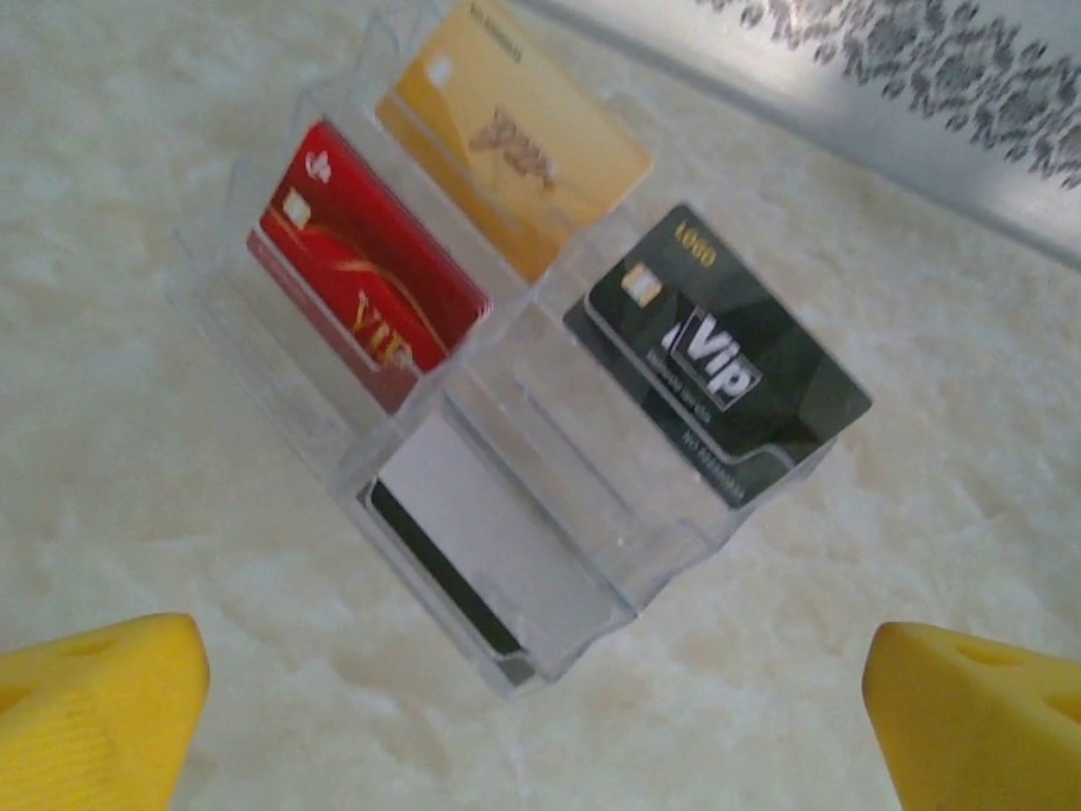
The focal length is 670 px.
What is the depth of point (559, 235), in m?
0.216
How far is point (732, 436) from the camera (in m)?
0.208
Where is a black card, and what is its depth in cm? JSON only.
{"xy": [727, 364], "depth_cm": 20.7}
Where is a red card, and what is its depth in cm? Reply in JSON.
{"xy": [363, 262], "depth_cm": 21.9}
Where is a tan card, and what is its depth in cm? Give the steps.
Pixel: (516, 161)
Edge pixels: (422, 47), (592, 221)
Span in the image = √((592 - 422)² + (221 - 47)²) = 243 px
True span ≈ 8.3 cm
Distance from the camera = focal length × true span / span in the image = 670 × 8.3 / 243 = 22.9 cm
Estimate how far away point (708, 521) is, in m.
0.212
